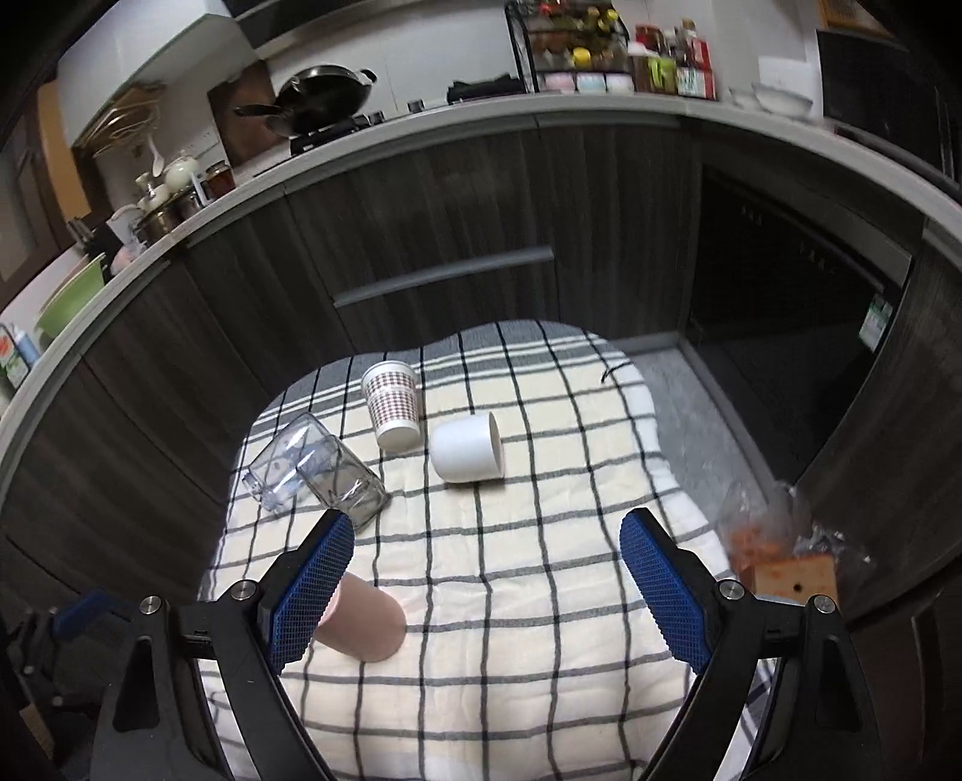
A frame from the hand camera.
Prompt: Working up from the photo's lower edge, would the matte pink plastic tumbler be met later than the white cup near (466, 449)?
Response: No

Prompt: First claim: the patterned paper cup near (389, 386) is not nearer the camera than the matte pink plastic tumbler. Second claim: the matte pink plastic tumbler is not nearer the camera than the patterned paper cup near (389, 386). Which is mistaken, the second claim or the first claim?
Response: The second claim

